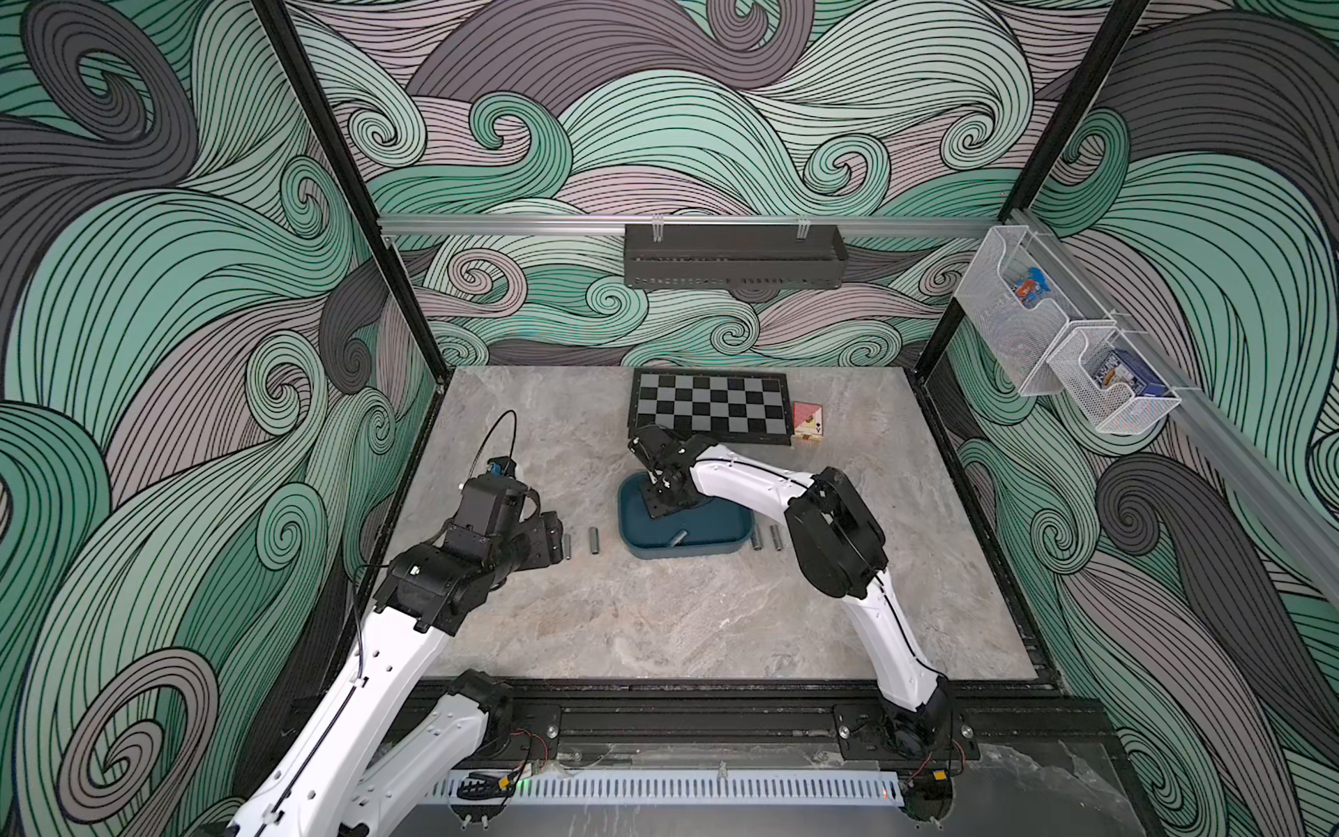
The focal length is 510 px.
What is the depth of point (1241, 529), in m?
0.591
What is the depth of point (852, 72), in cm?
79.5
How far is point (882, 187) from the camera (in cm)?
93.4
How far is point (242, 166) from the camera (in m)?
0.689
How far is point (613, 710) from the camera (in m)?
0.781
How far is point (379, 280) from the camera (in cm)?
102.0
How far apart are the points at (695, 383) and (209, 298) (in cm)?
84.0
